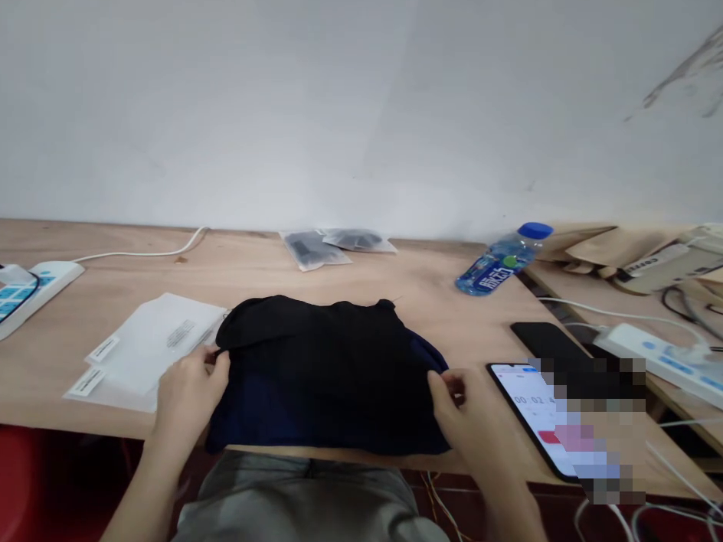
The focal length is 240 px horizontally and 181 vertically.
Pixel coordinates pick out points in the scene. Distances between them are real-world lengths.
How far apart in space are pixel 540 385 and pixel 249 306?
46.3 centimetres

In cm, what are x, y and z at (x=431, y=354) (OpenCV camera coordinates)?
(10.0, 16.7, 42.4)

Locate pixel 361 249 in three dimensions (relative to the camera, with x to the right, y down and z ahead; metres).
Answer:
(-0.004, -0.072, 0.620)

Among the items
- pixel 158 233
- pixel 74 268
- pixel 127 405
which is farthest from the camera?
pixel 158 233

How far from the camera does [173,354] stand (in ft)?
1.079

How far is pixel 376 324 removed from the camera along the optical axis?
446 mm

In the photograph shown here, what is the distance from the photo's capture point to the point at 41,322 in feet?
1.039

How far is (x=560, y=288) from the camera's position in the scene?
659mm

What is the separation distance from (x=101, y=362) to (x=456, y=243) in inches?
33.65

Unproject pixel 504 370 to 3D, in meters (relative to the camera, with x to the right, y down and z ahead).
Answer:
(0.204, 0.197, 0.448)

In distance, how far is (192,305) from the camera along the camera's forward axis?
388mm

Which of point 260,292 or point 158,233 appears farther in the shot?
point 158,233

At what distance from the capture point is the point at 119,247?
47.2 cm

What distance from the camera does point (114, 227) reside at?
533mm

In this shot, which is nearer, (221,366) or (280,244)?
(221,366)

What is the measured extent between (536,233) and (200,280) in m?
0.613

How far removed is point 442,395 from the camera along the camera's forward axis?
1.030 feet

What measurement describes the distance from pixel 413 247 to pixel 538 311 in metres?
0.300

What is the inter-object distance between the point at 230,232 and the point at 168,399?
53.3 cm

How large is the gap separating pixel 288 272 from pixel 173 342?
27.8 centimetres

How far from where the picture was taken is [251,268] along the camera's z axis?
0.513 metres

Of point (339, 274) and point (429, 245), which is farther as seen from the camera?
point (429, 245)

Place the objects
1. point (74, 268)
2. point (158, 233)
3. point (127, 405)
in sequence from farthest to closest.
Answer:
point (158, 233) → point (74, 268) → point (127, 405)
